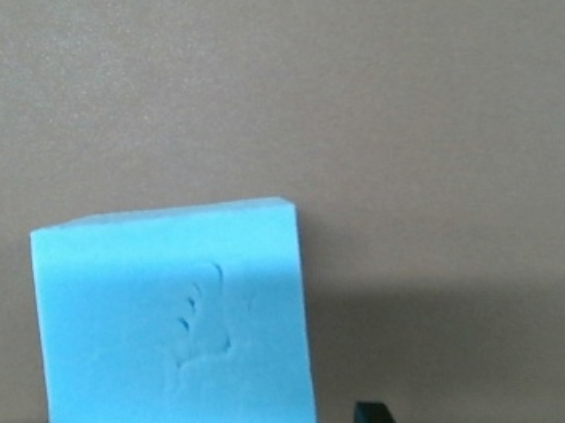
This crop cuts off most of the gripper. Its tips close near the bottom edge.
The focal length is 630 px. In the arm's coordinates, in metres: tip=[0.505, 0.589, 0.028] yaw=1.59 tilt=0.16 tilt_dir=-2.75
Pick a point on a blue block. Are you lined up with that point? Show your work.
Blue block: at (177, 375)
Going straight down, the gripper lands at: (178, 415)
Offset right in the picture: about 0.003 m
Offset up in the picture: about 0.017 m
Picture right, in the arm's axes = (cos(yaw), sin(yaw)) = (cos(1.59), sin(1.59)) = (-0.019, 1.000)
Picture up, in the arm's axes = (-sin(yaw), cos(yaw)) = (-1.000, -0.019)
Move = offset right * picture right + offset up * picture up = 0.003 * (-0.019, 1.000) + 0.017 * (-1.000, -0.019) = (-0.017, 0.003) m
New position = tip + move = (0.505, 0.589) + (-0.017, 0.003) = (0.488, 0.592) m
Length of the move = sqrt((-0.017)^2 + 0.003^2) = 0.017 m
Lined up (within 0.02 m)? 0.017 < 0.02, so yes
